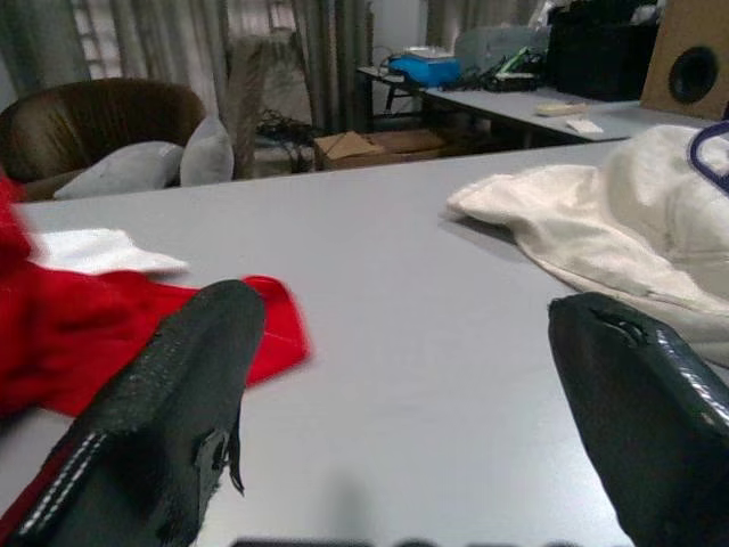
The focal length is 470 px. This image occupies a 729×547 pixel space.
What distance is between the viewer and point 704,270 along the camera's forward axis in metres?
0.360

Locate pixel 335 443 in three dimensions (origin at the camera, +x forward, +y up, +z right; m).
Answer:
(0.249, -0.090, -0.019)

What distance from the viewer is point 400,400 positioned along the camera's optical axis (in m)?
0.275

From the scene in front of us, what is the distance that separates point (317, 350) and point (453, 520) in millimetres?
146

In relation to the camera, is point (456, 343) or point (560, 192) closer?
point (456, 343)

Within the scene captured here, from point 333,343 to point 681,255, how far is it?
30.2 cm

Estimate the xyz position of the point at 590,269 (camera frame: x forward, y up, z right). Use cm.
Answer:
(38.4, 0.6, 18.4)

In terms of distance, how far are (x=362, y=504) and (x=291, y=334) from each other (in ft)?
0.467

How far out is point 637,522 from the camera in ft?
0.242

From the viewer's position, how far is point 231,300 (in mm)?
86

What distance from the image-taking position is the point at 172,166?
52.53 inches

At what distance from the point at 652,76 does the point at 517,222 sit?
2.833 ft

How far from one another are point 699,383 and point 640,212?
45.4cm

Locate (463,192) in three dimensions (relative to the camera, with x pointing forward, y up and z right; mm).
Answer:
(503, 92, 101)

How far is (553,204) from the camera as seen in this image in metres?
0.500

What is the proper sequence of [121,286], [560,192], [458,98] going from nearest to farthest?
[121,286]
[560,192]
[458,98]

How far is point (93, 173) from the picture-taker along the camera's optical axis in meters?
1.217

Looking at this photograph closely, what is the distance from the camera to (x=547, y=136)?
0.922m

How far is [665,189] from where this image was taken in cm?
44.7

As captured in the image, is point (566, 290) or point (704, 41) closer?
point (566, 290)

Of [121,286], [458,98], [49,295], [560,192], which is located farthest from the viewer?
[458,98]

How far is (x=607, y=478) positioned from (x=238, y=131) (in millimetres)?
1337

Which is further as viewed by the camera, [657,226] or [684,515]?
[657,226]
